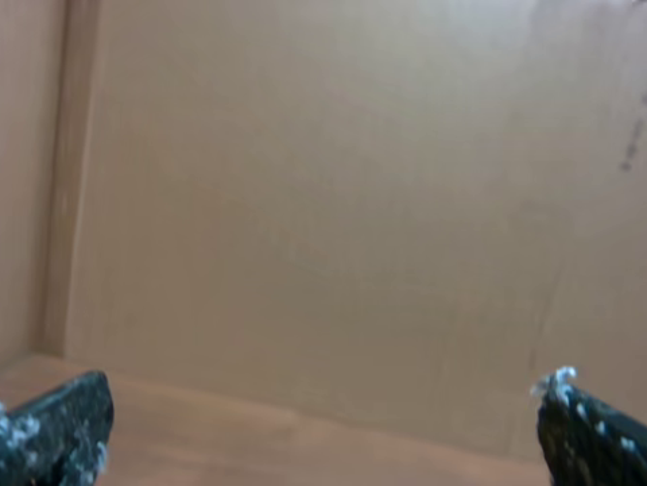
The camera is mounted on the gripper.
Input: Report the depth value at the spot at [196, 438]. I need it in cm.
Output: 66.8
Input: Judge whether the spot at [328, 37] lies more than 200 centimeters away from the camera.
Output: No
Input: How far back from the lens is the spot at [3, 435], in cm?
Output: 6.6
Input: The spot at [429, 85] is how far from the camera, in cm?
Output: 67.1
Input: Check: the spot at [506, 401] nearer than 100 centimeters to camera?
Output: Yes
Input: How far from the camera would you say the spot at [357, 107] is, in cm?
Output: 68.8
